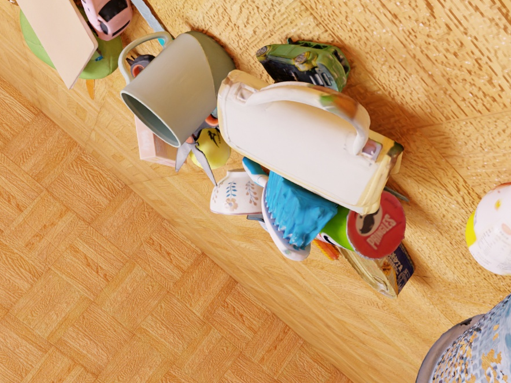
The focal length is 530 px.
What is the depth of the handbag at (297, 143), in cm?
45.1
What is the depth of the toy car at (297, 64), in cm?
44.5
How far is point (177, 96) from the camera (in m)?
0.53
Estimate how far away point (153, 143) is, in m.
0.81
